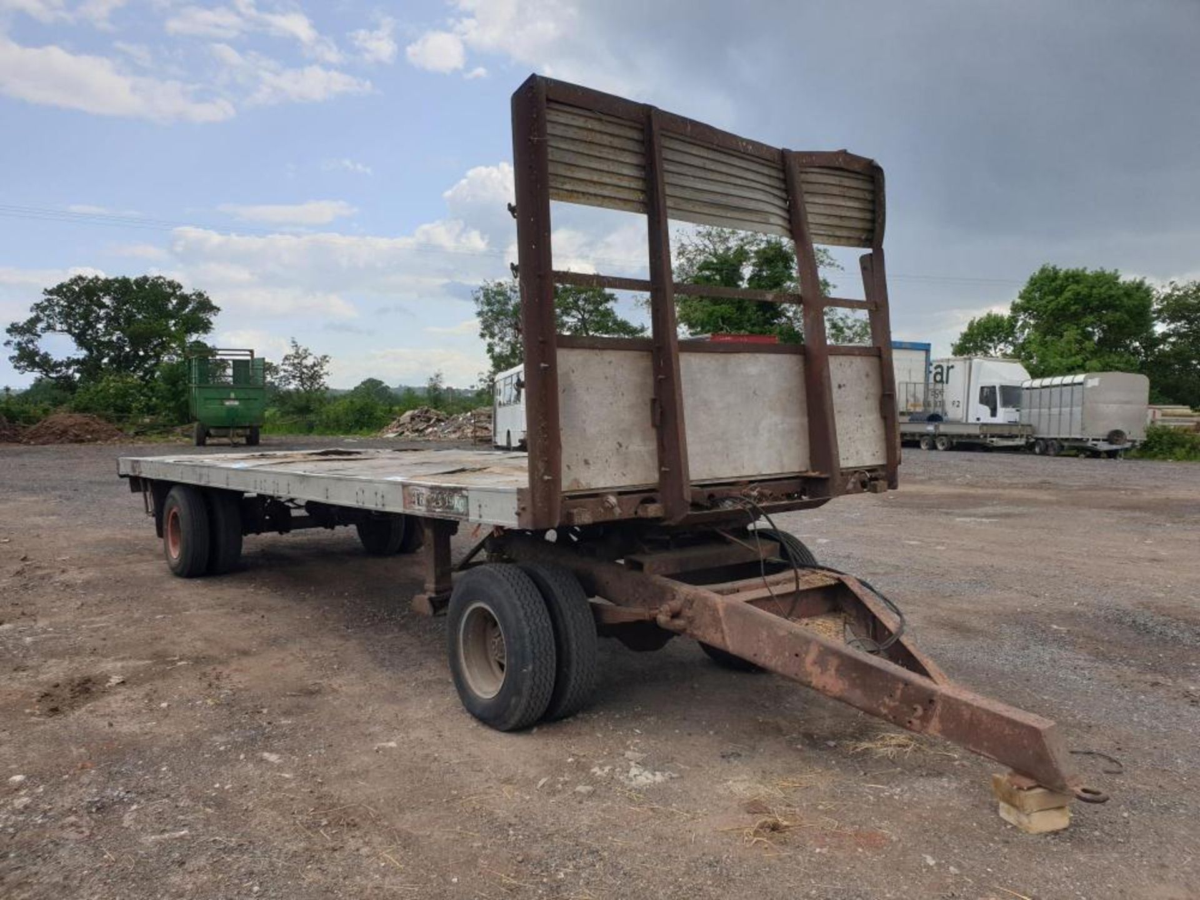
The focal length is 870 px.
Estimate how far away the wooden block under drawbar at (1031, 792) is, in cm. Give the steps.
Opposite edges: (993, 775), (1067, 806)
Physical size ≈ 28.9 cm
Size in pixels = sqrt((1067 - 993)^2 + (806 - 775)^2) = 80 px
Distance = focal length * physical size / size in pixels = 870 * 28.9 / 80 = 314.3 cm
